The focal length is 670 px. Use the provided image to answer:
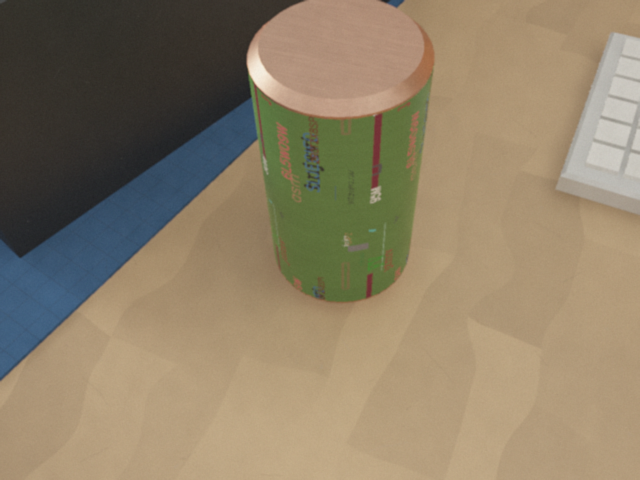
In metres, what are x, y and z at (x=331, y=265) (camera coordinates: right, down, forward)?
(0.005, 0.011, 0.284)

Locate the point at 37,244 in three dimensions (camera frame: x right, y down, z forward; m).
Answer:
(-0.141, 0.002, 0.334)

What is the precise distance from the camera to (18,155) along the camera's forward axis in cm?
29.7

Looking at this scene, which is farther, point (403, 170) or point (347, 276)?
point (347, 276)

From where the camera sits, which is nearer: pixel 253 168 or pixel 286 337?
pixel 286 337

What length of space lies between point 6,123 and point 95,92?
1.71 inches

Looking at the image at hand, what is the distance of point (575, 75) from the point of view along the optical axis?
0.404m

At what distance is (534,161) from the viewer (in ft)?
1.190

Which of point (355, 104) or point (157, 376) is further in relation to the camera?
point (157, 376)

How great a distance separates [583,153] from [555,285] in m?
0.078

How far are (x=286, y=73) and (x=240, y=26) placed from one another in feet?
0.490

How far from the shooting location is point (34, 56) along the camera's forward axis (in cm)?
27.6

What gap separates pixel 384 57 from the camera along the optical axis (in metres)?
0.228

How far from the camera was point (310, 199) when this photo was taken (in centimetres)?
25.2

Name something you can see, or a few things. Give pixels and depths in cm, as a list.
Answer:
- can (341, 141): 22.5 cm

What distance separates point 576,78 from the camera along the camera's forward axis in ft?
1.321

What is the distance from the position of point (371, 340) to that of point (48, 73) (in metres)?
0.182

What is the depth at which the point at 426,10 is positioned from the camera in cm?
44.9
